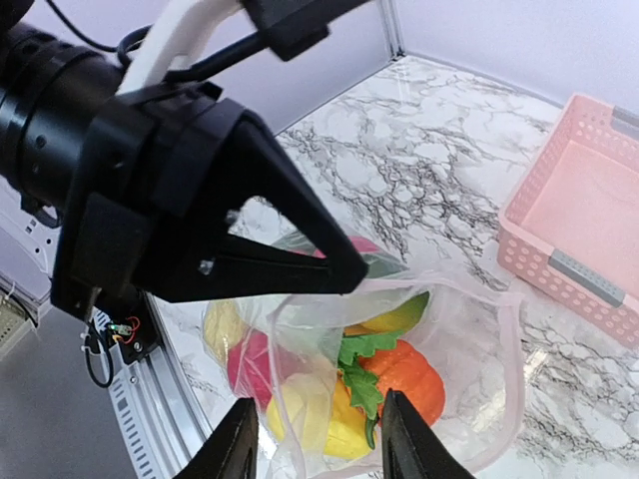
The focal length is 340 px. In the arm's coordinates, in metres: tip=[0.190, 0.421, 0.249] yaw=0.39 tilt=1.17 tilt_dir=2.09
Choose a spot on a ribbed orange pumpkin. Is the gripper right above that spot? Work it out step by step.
Ribbed orange pumpkin: at (402, 369)
Spot straight below the gripper: (389, 450)
Offset right in the picture ≈ 0.023 m
Offset up in the picture ≈ 0.048 m
Picture right, in the arm's axes = (cos(yaw), sin(yaw)) = (cos(0.39), sin(0.39)) = (0.925, 0.380)
Picture up, in the arm's axes = (-sin(yaw), cos(yaw)) = (-0.380, 0.925)
Move = offset right × picture right + offset up × picture up = 0.023 × (0.925, 0.380) + 0.048 × (-0.380, 0.925) = (0.003, 0.053) m
Target = tip + move = (0.190, 0.421) + (0.003, 0.053) = (0.193, 0.474) m
Distance to move = √(0.003² + 0.053²) = 0.053 m
Lined up (within 0.02 m)? 0.053 ≥ 0.02, so no
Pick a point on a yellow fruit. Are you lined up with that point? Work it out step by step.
Yellow fruit: at (225, 328)
Spot straight below the gripper: (389, 450)
Offset right in the picture ≈ -0.138 m
Offset up in the picture ≈ 0.112 m
Picture right, in the arm's axes = (cos(yaw), sin(yaw)) = (cos(0.39), sin(0.39)) = (0.925, 0.380)
Picture up, in the arm's axes = (-sin(yaw), cos(yaw)) = (-0.380, 0.925)
Move = offset right × picture right + offset up × picture up = -0.138 × (0.925, 0.380) + 0.112 × (-0.380, 0.925) = (-0.170, 0.051) m
Target = tip + move = (0.190, 0.421) + (-0.170, 0.051) = (0.020, 0.472) m
Distance to move = √((-0.170)² + 0.051²) = 0.177 m
Lined up (within 0.02 m)? 0.177 ≥ 0.02, so no
